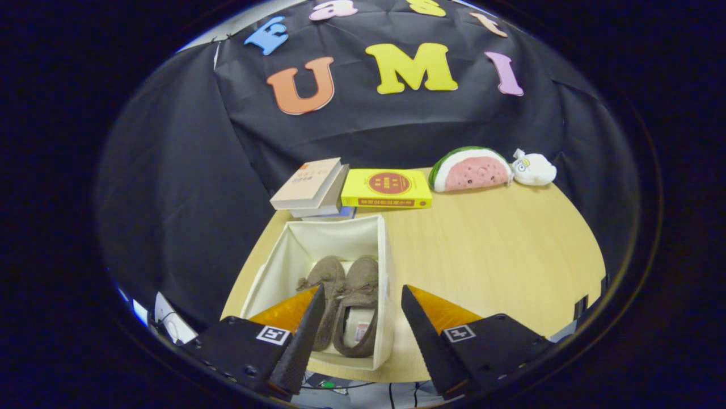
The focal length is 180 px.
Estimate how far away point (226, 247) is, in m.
0.70
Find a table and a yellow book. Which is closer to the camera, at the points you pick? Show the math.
Table: pixel (499, 250), depth ≈ 34.4 cm
Yellow book: pixel (387, 188), depth ≈ 55.2 cm
Compare the depths: 34.4 < 55.2
Closer to the camera: table
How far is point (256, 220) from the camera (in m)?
0.87
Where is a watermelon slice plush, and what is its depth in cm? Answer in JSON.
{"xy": [471, 169], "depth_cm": 50.6}
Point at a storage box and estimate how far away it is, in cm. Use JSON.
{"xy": [270, 272], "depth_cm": 25.3}
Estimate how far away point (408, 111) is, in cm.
68.0
